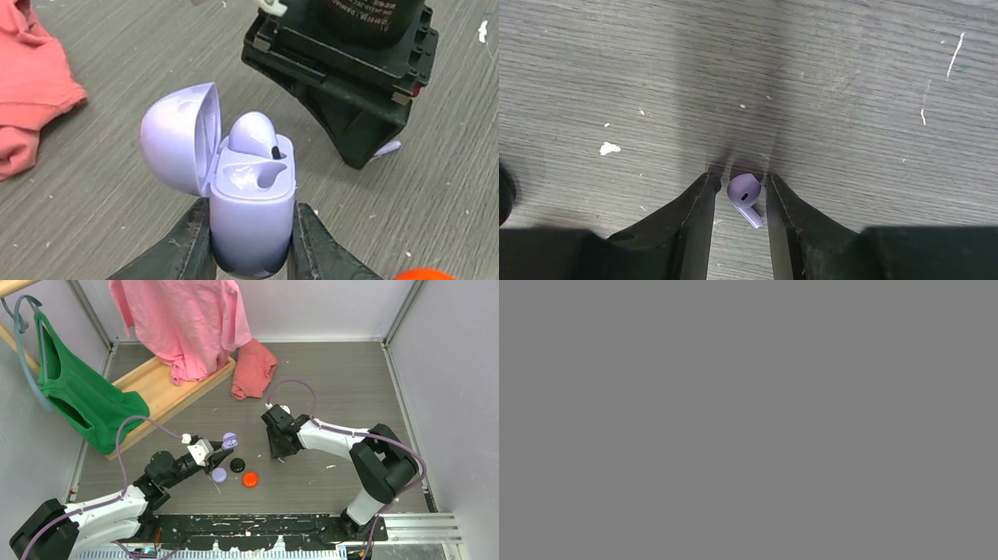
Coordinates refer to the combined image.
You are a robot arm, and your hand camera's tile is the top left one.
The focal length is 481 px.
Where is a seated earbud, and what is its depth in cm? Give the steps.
Pixel: (254, 134)
Edges: (231, 128), (276, 137)
Apparent size = sqrt((276 - 231)^2 + (137 - 128)^2) = 46 px
Real size ≈ 1.2 cm
Depth = focal length * real size / apparent size = 481 * 1.2 / 46 = 12.5 cm
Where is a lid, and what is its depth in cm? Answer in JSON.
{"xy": [179, 140], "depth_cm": 11.0}
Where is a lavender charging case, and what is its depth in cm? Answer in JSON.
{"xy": [252, 209], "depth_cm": 10.5}
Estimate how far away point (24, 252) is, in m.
0.33
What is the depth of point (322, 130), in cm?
36.2
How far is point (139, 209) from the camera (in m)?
0.34
